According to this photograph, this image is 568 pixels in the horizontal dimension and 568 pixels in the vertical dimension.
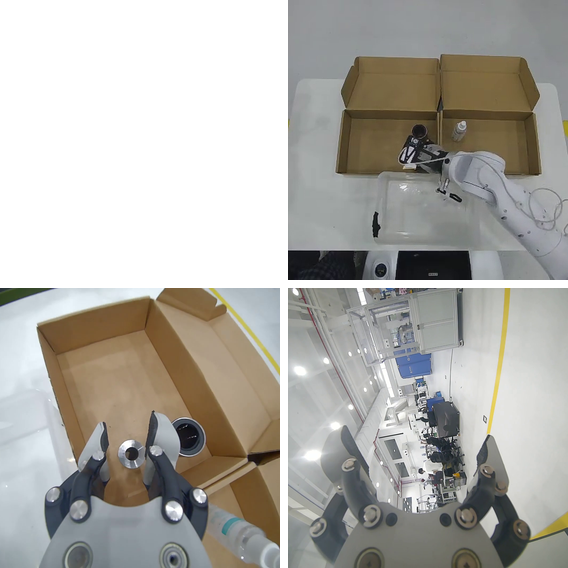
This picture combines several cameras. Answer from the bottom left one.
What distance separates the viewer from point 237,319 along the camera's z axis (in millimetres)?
1291

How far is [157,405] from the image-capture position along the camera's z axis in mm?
244

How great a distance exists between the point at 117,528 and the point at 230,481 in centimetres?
17.1

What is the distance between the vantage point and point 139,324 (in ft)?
0.84

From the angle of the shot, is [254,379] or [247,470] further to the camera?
[254,379]

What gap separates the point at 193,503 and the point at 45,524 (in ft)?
0.79

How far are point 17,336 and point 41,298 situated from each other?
13.5 cm

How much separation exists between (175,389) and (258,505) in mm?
236

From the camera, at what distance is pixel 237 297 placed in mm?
1427

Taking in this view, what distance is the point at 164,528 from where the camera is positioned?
0.177 ft

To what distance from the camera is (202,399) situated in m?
0.21

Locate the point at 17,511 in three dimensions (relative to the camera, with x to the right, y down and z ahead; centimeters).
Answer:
(-19.7, 13.6, 18.2)

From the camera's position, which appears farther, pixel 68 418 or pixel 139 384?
pixel 139 384

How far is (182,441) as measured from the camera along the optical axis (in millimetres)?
185

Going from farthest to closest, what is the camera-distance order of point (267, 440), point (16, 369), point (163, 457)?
point (16, 369)
point (267, 440)
point (163, 457)

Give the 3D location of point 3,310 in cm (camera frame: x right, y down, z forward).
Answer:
(-34.2, -29.6, 24.3)

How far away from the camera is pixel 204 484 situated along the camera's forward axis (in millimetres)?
161

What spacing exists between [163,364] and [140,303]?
119 mm

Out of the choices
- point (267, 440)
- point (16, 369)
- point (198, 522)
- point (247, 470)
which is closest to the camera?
point (198, 522)

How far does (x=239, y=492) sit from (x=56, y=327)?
421mm

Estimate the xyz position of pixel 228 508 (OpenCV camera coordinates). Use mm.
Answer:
(157, 142, 226)

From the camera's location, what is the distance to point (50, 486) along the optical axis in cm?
19.7

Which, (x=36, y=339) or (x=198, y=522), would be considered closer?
(x=198, y=522)
